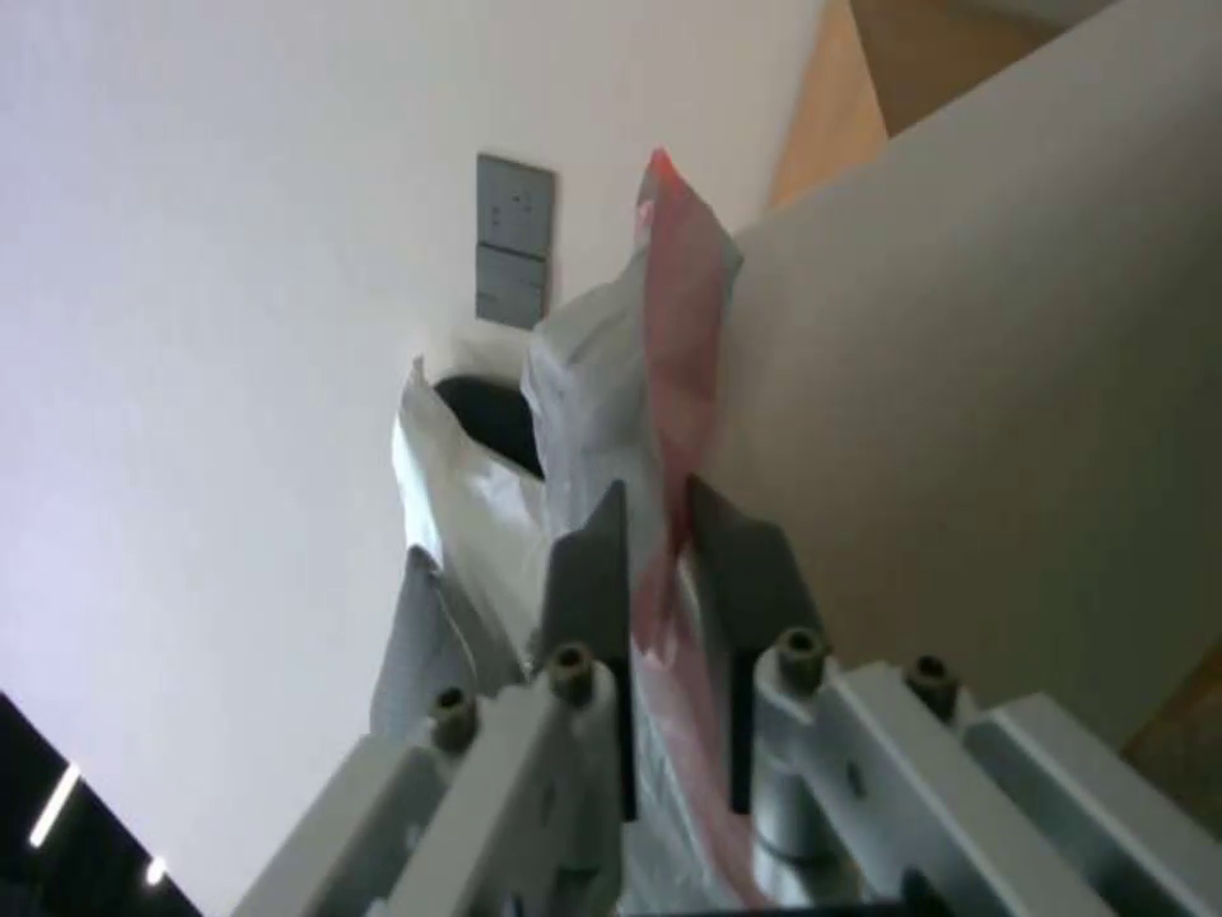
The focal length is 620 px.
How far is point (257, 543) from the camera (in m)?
1.162
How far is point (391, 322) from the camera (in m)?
0.853
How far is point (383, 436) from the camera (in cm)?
97.0
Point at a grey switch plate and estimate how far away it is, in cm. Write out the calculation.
Pixel: (516, 192)
Edge pixels: (478, 204), (553, 209)
Apparent size = sqrt((553 - 478)**2 + (209 - 204)**2) = 75 px
Real size ~ 9.1 cm
Distance = focal length * real size / apparent size = 620 * 9.1 / 75 = 75.2 cm
